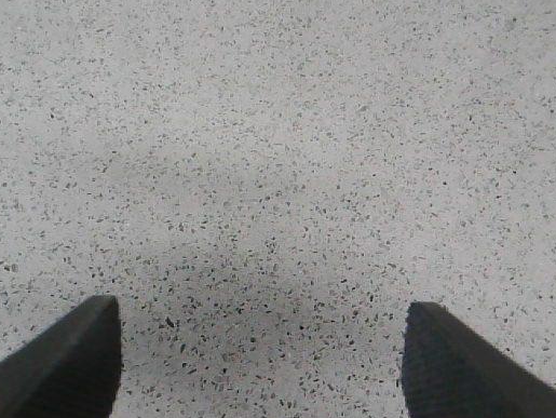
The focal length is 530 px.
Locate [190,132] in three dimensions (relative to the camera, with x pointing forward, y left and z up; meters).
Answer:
(0.303, 0.050, 0.044)

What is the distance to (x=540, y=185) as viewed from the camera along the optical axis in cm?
29.7

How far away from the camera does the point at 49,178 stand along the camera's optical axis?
0.932 feet

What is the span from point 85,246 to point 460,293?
0.188 meters

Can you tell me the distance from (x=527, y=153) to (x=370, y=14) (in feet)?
0.438

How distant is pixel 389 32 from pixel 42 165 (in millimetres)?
226

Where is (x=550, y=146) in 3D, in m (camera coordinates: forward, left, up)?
(0.310, -0.155, 0.036)

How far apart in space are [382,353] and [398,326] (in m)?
0.016

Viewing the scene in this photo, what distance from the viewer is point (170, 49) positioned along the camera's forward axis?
33.1 centimetres

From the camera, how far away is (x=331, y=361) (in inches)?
9.66

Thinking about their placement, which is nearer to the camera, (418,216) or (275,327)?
(275,327)

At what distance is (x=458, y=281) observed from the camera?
0.268 metres

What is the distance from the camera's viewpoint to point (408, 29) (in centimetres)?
34.8

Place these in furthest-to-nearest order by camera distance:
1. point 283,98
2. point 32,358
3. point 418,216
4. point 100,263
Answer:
point 283,98 > point 418,216 > point 100,263 > point 32,358

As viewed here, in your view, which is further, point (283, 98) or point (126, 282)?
point (283, 98)

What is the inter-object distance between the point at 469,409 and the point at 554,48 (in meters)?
0.325

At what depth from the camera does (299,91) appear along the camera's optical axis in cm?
32.0

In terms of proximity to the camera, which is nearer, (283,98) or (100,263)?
(100,263)

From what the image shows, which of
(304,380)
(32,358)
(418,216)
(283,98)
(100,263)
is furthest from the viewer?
(283,98)

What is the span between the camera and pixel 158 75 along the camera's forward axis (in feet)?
1.053

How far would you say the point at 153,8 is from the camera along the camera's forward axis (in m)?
0.347

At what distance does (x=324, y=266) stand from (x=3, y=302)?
6.11 inches

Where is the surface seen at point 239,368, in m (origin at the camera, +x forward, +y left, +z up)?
(0.242, 0.018, -0.073)
